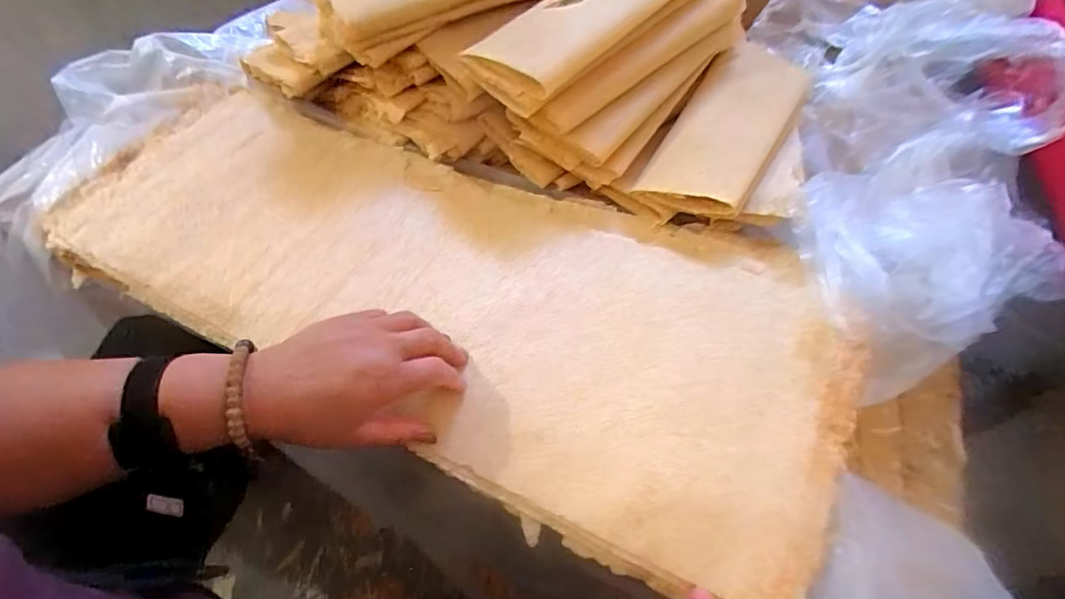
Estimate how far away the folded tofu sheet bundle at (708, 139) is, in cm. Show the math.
Endpoints: (780, 57), (678, 210)
Actual span ≈ 19.5 cm
Span in pixels = √((780 − 678)² + (210 − 57)²) = 184 px
Focal length ≈ 530 px
Depth = focal length × actual span ÷ span in pixels = 530 × 19.5 ÷ 184 = 56.2 cm
